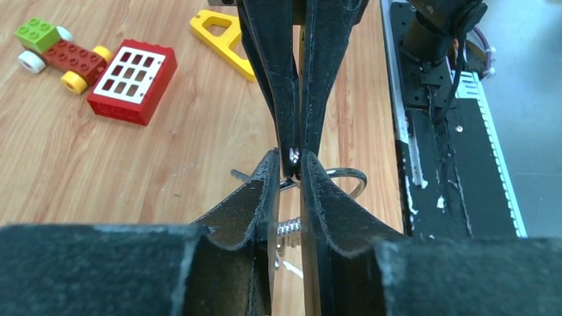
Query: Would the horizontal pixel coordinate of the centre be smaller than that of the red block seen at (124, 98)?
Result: no
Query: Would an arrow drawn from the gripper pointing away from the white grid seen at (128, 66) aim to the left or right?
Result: right
